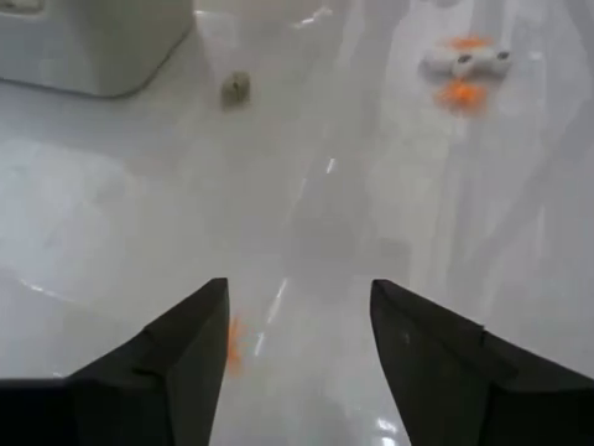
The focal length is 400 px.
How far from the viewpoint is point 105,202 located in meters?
0.22

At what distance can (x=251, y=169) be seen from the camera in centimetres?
23.0

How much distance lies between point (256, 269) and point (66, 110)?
0.599 feet

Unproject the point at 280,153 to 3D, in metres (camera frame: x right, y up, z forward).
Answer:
(-0.010, 0.041, 0.238)

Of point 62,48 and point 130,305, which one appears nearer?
point 130,305

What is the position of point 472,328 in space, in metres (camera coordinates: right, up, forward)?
(0.033, -0.020, 0.079)

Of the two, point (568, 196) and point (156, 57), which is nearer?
point (568, 196)

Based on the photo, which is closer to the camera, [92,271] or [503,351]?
[503,351]

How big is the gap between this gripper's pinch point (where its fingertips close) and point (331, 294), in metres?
0.08

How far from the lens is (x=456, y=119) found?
25.4cm

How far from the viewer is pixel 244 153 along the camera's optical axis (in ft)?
0.78

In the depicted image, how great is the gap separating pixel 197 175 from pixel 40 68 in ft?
0.46

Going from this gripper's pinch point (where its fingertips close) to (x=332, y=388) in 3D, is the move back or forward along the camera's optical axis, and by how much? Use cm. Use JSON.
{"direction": "forward", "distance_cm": 5.3}

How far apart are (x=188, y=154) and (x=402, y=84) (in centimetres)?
14.9

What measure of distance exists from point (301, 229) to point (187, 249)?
0.193 ft

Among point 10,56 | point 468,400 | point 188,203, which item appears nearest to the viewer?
point 468,400

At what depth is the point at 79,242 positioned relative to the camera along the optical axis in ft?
0.66

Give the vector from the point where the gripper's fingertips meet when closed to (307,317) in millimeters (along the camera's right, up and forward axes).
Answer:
(3, -22, 70)

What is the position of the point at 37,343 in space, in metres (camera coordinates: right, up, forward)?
(-0.117, -0.054, 0.170)

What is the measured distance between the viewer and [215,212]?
8.36 inches

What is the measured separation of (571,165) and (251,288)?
188mm

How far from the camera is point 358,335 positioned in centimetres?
17.5

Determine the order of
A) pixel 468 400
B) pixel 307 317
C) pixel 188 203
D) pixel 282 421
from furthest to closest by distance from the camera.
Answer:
1. pixel 188 203
2. pixel 307 317
3. pixel 282 421
4. pixel 468 400

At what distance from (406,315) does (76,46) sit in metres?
0.25

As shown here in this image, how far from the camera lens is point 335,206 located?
215 millimetres

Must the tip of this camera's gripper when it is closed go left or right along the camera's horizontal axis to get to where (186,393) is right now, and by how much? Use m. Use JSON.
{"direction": "left", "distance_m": 0.020}

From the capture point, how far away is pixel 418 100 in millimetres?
264
